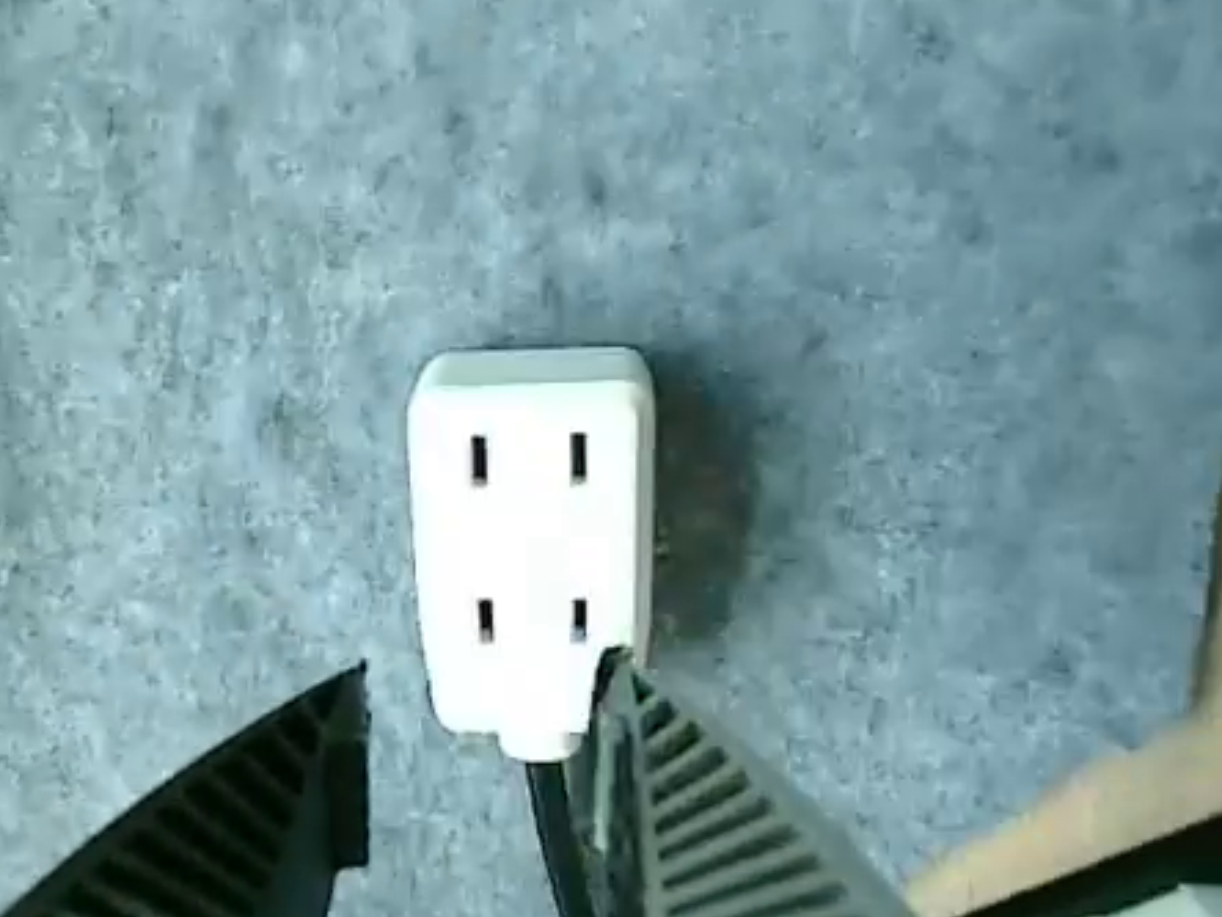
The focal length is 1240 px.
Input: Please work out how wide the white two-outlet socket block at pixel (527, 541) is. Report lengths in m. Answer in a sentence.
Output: The real width of the white two-outlet socket block at pixel (527, 541) is roughly 0.029 m.
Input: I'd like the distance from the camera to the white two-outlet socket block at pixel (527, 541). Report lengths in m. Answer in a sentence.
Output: From the viewpoint of this photo, the white two-outlet socket block at pixel (527, 541) is 0.149 m away.
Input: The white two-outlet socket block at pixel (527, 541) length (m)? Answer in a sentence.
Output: The estimate for the length of the white two-outlet socket block at pixel (527, 541) is 0.054 m.
